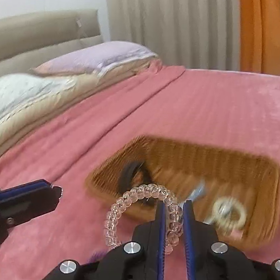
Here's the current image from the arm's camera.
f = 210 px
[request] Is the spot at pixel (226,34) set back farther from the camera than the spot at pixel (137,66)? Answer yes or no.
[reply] Yes.
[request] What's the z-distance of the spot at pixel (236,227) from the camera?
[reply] 0.24 meters.
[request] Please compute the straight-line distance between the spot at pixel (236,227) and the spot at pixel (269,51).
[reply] 1.88 meters.
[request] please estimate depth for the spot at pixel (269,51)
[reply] 1.50 meters.
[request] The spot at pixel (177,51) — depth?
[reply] 1.91 meters.
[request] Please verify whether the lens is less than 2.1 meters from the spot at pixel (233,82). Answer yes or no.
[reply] Yes.
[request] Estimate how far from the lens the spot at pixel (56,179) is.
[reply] 0.44 meters.
